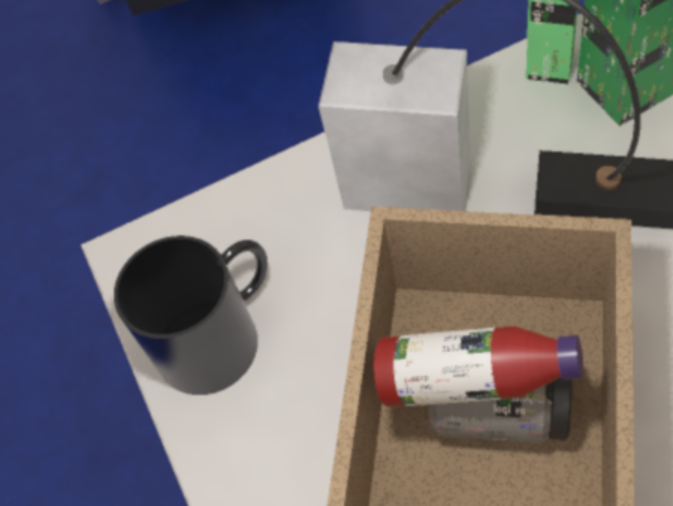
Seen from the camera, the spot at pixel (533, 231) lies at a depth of 766 mm.
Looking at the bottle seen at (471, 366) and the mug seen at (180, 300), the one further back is the mug.
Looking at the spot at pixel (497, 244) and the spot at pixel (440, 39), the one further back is the spot at pixel (440, 39).
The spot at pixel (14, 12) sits 2391 mm from the camera.
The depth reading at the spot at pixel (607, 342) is 779 mm.
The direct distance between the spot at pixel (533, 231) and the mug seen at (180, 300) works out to 313 mm.
